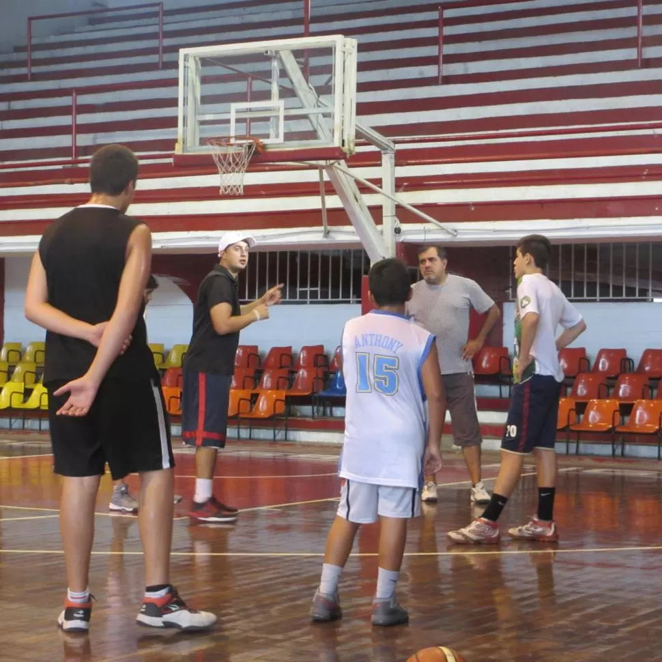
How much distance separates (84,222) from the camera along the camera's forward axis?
4461 mm

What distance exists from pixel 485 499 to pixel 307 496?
1.52 metres

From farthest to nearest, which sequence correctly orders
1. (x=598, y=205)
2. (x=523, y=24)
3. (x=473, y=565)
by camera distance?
(x=523, y=24)
(x=598, y=205)
(x=473, y=565)

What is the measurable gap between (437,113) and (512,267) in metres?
2.56

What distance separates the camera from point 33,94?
67.8 ft

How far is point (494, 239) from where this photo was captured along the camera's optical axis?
1444 centimetres

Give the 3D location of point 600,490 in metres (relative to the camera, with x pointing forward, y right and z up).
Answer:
(9.64, 2.36, -1.39)

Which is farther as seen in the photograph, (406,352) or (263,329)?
(263,329)

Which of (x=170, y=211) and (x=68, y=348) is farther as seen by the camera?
(x=170, y=211)

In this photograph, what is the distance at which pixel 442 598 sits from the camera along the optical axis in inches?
199

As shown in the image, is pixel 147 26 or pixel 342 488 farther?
pixel 147 26

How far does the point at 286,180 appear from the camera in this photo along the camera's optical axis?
1600 cm

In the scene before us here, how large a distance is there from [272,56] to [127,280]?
31.3 feet

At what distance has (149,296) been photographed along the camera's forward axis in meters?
7.62

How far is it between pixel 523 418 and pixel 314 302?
11288mm

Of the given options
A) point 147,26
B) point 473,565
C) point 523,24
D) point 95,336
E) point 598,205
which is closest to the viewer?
point 95,336

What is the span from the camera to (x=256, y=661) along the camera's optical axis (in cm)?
396

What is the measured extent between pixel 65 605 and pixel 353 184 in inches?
397

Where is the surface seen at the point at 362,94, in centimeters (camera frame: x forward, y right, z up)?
(1742, 49, 374)

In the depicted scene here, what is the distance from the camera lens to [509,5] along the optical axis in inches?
737

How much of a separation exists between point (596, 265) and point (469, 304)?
26.3ft

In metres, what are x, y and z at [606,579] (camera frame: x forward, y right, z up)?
(5.57, 1.39, -1.25)

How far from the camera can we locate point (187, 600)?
493cm
